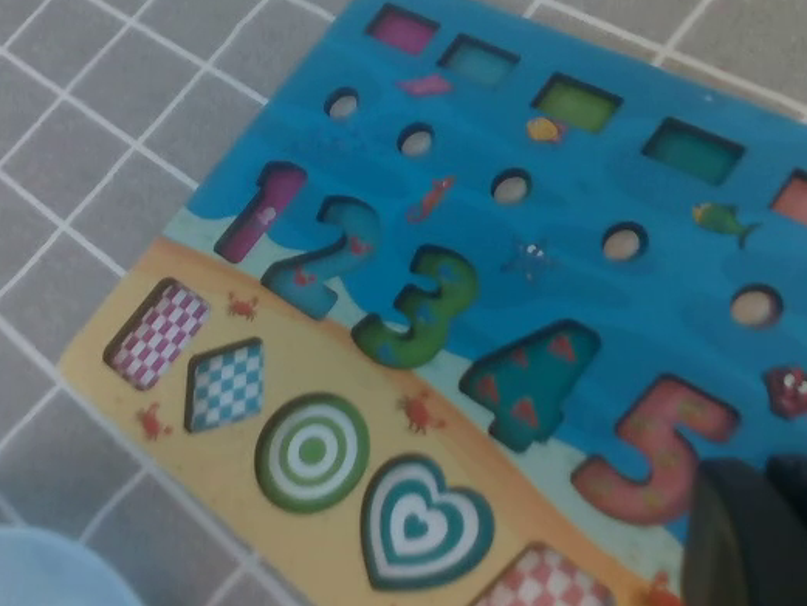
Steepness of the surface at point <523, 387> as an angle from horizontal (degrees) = 3°
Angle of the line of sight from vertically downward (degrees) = 33°
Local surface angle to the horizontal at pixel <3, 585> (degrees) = 72°
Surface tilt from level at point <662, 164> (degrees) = 1°
